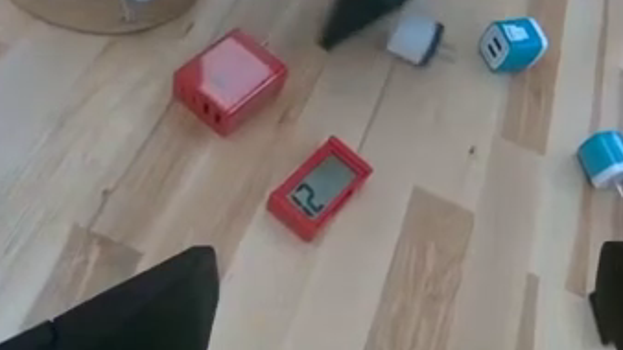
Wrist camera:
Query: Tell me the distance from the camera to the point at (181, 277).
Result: 9.2 centimeters from the camera.
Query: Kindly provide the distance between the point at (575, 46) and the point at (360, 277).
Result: Straight line: 31.8 centimeters.
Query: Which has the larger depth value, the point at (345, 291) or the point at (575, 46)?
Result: It's the point at (575, 46).
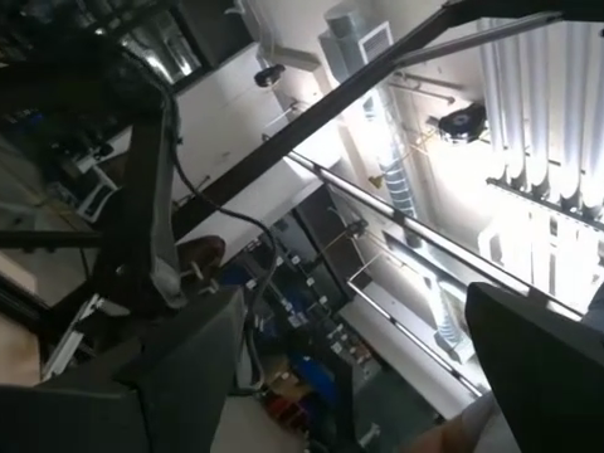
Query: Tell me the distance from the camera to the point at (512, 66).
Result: 213.4 centimeters from the camera.
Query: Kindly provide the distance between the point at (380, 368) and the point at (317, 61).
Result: Straight line: 402.6 centimeters.
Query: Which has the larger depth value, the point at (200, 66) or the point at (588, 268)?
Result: It's the point at (200, 66).
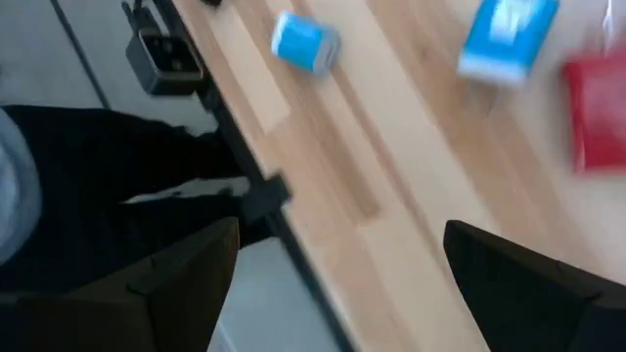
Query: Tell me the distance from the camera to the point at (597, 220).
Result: 17.1 centimeters from the camera.
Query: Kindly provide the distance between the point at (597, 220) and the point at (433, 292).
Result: Straight line: 10.5 centimeters.
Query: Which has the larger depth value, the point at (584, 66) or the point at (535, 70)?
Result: It's the point at (535, 70).
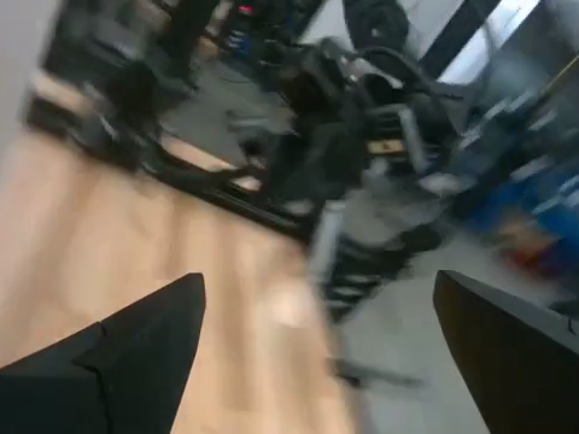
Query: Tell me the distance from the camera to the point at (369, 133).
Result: 32.4 centimeters from the camera.
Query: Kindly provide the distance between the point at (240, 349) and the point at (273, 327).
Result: Straight line: 7.6 centimeters.
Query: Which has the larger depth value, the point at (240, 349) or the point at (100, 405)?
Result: It's the point at (240, 349).
